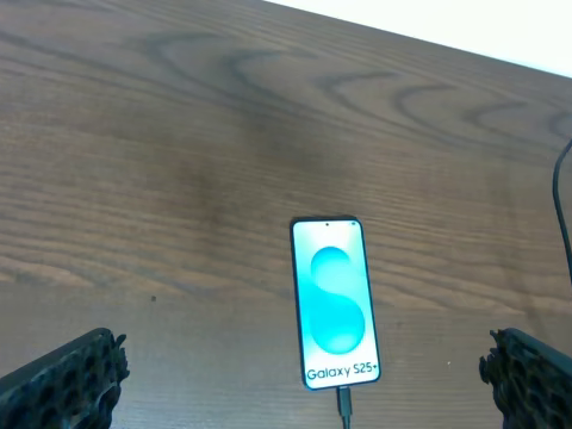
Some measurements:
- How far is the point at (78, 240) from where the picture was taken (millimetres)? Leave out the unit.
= 342
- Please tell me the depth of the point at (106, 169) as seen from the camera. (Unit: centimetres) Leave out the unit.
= 36.4
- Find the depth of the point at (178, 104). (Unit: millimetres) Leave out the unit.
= 399
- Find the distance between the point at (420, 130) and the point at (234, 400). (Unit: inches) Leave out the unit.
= 14.1
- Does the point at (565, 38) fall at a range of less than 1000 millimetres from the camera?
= yes
